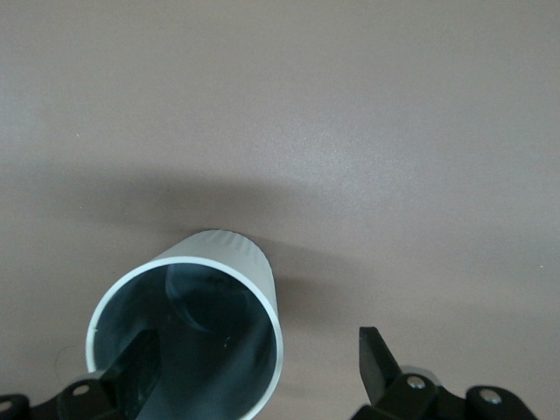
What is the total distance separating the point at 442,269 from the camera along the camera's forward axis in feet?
0.766

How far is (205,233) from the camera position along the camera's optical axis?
21.7cm

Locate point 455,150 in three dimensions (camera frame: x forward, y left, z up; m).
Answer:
(0.225, -0.116, 0.041)

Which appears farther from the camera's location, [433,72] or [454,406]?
[433,72]

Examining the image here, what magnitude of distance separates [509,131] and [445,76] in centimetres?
5.7

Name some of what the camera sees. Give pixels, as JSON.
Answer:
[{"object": "cup", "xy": [235, 256]}]

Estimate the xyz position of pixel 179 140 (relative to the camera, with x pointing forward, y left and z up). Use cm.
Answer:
(22.0, 6.7, 4.6)

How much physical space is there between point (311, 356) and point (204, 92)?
0.193 metres

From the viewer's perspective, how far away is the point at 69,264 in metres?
0.226

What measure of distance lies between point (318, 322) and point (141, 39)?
0.219m

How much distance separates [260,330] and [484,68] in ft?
0.736

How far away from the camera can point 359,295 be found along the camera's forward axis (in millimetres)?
233

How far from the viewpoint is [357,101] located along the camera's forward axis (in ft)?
0.723

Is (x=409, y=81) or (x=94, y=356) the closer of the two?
(x=94, y=356)

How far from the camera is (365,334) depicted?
0.139m

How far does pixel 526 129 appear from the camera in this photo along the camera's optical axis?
225mm

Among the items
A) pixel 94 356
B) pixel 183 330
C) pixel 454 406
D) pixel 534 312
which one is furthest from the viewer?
pixel 534 312

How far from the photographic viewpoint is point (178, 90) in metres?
0.217
